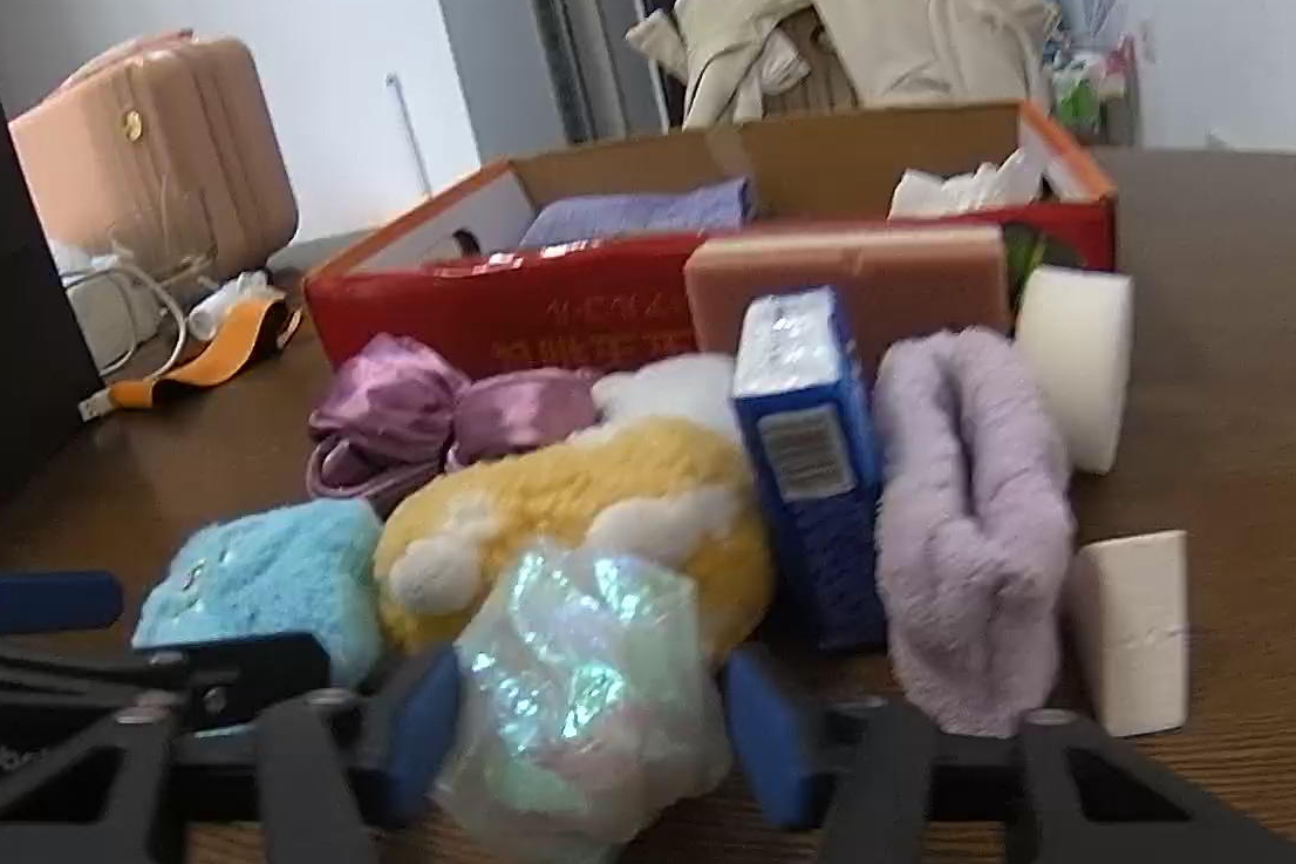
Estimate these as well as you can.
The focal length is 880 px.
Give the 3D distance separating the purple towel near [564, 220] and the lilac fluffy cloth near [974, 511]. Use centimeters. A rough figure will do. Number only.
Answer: 37
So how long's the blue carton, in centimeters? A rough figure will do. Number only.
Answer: 9
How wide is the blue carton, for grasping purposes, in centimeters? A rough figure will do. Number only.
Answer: 3
